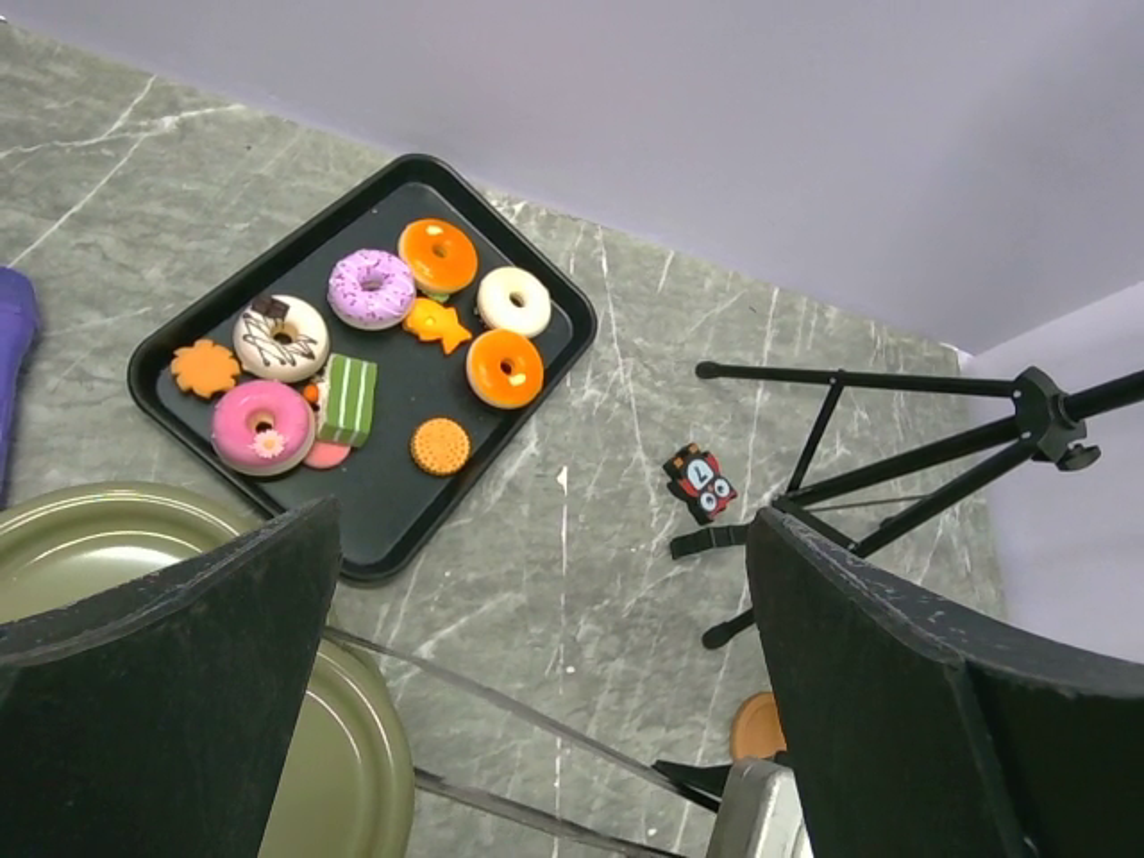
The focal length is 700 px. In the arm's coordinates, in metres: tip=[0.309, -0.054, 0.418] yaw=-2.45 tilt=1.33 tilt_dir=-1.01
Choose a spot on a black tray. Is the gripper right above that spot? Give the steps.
Black tray: at (395, 504)
Going straight down, the gripper lands at: (293, 666)
Gap right in the picture ~ 0.056 m
Gap up in the picture ~ 0.124 m
Picture right, in the arm's axes = (cos(yaw), sin(yaw)) = (cos(-2.45), sin(-2.45)) = (-0.770, -0.638)
Picture up, in the arm's axes = (-sin(yaw), cos(yaw)) = (0.638, -0.770)
Move = gap right * picture right + gap up * picture up = 0.056 * (-0.770, -0.638) + 0.124 * (0.638, -0.770) = (0.036, -0.131) m
Goal = tip + move = (0.309, -0.054) + (0.036, -0.131) = (0.345, -0.185) m
Distance to move = sqrt(0.036**2 + (-0.131)**2) = 0.136 m
Lined up (within 0.02 m)? 0.136 >= 0.02, so no
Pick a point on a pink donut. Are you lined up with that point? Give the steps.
Pink donut: at (263, 420)
Going straight down, the gripper lands at: (293, 666)
Gap right in the picture ~ -0.051 m
Gap up in the picture ~ 0.160 m
Picture right, in the arm's axes = (cos(yaw), sin(yaw)) = (cos(-2.45), sin(-2.45)) = (-0.770, -0.638)
Picture up, in the arm's axes = (-sin(yaw), cos(yaw)) = (0.638, -0.770)
Move = gap right * picture right + gap up * picture up = -0.051 * (-0.770, -0.638) + 0.160 * (0.638, -0.770) = (0.141, -0.091) m
Goal = tip + move = (0.309, -0.054) + (0.141, -0.091) = (0.450, -0.145) m
Distance to move = sqrt(0.141**2 + (-0.091)**2) = 0.168 m
Lined up (within 0.02 m)? 0.168 >= 0.02, so no
